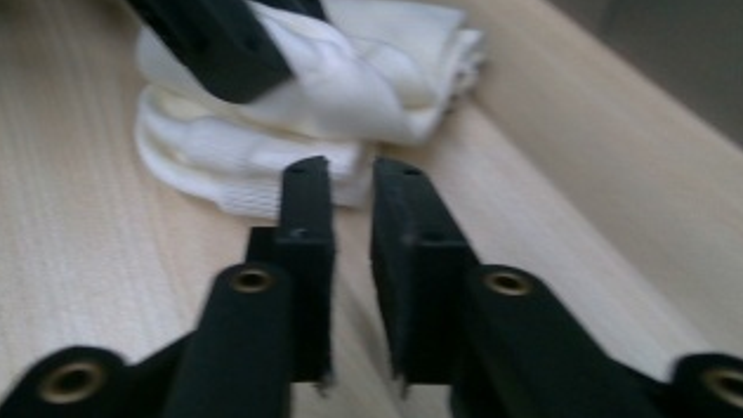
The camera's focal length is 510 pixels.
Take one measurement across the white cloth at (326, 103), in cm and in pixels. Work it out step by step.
True size ≈ 9.4 cm
Edge pixels: (137, 123), (464, 90)
Size in the image = √((464 − 137)² + (123 − 90)²) = 329 px
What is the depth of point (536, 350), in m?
0.055
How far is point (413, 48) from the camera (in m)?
0.131
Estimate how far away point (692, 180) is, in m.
0.130
